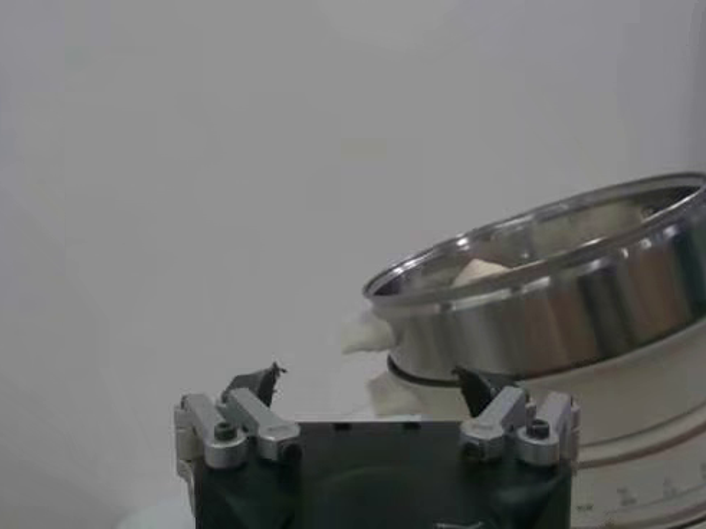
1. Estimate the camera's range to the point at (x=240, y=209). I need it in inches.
26.9 inches
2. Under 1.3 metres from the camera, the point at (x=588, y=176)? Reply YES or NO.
YES
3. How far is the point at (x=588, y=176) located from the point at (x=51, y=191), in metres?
0.849 metres
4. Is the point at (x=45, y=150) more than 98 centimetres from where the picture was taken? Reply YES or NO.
NO
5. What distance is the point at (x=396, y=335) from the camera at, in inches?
14.4 inches
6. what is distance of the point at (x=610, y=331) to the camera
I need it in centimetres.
28.9 centimetres
